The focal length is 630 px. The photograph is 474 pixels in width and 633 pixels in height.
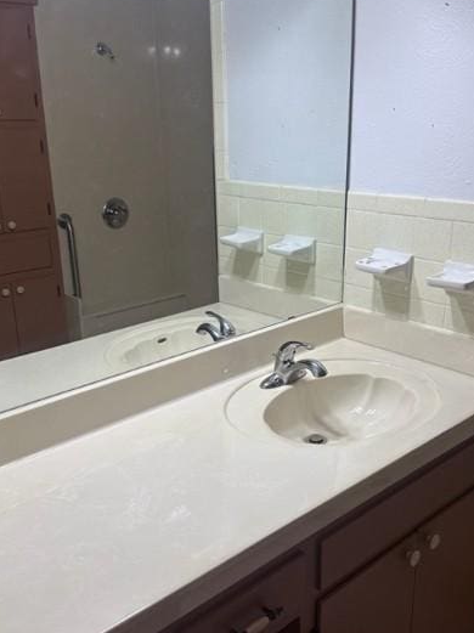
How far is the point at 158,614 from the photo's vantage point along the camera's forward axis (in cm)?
84

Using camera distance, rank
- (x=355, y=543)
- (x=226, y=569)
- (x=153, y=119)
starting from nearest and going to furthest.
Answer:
(x=226, y=569), (x=355, y=543), (x=153, y=119)

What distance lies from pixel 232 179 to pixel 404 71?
50 cm

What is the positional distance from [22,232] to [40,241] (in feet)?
0.14

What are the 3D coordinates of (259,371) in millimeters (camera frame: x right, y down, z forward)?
(58, 143, 1635)

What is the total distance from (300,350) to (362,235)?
14.9 inches

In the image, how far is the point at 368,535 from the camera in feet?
3.93

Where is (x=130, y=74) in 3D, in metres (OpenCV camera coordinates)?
(-0.23, -0.52, 1.36)

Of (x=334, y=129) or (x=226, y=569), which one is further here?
(x=334, y=129)

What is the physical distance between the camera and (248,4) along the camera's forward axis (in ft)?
5.34

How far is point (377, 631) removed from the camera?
1.29 meters

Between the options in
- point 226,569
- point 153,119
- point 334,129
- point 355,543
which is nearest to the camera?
point 226,569

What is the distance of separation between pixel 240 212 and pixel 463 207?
58 cm

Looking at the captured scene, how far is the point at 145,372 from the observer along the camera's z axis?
1.40 m

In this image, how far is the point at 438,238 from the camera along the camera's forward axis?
1553 mm

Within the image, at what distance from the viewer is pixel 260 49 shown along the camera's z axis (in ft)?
5.50

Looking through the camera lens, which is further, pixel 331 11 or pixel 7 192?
pixel 331 11

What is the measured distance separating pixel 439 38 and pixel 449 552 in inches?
46.4

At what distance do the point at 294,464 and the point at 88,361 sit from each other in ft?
1.64

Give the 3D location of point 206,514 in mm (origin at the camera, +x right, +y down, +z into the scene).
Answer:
(-51, 324, 1020)

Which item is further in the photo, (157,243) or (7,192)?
(157,243)

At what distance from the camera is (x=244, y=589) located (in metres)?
0.99

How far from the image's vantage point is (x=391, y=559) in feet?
4.17
